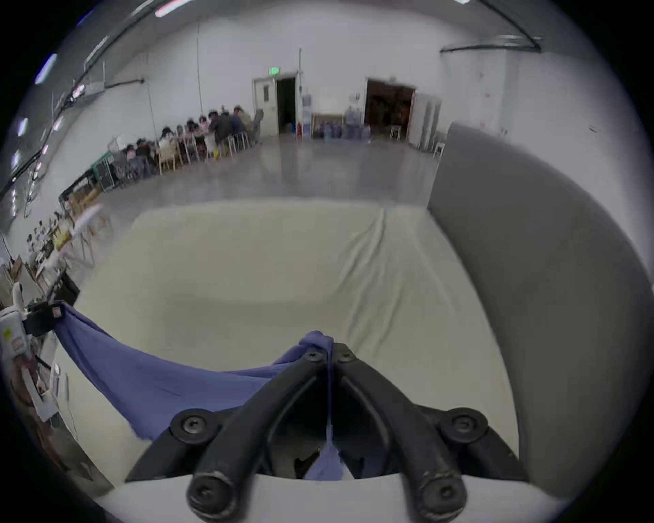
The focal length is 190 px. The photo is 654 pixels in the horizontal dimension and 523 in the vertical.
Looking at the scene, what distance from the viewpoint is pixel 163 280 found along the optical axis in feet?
1.923

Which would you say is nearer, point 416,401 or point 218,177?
point 416,401

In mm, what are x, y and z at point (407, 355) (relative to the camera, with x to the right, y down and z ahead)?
(214, 250, 446)

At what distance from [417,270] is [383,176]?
2866 mm

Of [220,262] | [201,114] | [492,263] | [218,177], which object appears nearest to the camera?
[492,263]

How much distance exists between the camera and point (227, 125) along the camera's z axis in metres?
3.375

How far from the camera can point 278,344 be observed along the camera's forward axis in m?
0.467

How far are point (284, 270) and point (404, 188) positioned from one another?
2.739 metres

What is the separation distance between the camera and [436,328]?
19.57 inches

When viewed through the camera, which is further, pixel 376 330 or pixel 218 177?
pixel 218 177

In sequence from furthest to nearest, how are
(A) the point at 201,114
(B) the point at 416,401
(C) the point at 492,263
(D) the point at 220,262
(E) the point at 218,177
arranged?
(A) the point at 201,114 → (E) the point at 218,177 → (D) the point at 220,262 → (C) the point at 492,263 → (B) the point at 416,401

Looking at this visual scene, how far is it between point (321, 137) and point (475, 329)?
6.064m

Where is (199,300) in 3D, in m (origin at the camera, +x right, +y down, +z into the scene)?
(-0.421, 0.130, 0.544)

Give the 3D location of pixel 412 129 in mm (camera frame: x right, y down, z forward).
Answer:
(2596, -4008, 4623)

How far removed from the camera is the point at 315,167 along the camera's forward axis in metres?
3.218

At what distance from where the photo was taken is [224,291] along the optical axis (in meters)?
0.578

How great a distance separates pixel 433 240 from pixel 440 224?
3.20 inches

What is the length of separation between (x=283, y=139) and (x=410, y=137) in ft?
12.998

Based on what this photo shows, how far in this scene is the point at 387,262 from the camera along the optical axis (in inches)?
27.31

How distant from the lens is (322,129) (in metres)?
4.883

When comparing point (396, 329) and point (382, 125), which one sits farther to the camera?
point (382, 125)

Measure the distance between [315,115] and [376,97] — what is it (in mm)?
2261

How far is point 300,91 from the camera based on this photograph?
4.337m
